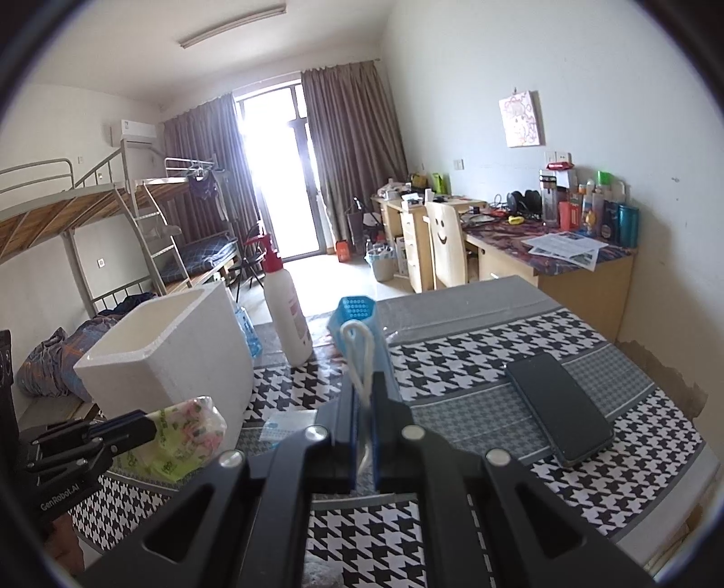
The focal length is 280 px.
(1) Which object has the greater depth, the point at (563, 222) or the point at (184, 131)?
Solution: point at (184, 131)
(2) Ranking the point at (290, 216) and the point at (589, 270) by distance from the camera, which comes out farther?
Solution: point at (290, 216)
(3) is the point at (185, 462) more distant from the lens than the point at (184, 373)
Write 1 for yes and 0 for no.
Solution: 0
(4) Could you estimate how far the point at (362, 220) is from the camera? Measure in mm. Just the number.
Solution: 3204
